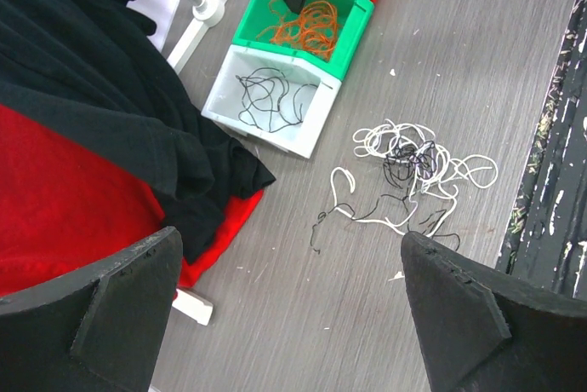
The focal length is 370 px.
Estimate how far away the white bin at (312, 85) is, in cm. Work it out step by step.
Physical size ≈ 12.0 cm
Edges: (255, 136), (289, 57)
Size in the image = √((289 − 255)² + (136 − 57)²) = 86 px
Depth = focal length × physical size / size in the image = 370 × 12.0 / 86 = 51.6 cm
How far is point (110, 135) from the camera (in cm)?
30.7
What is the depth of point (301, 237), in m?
0.538
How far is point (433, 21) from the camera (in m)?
0.507
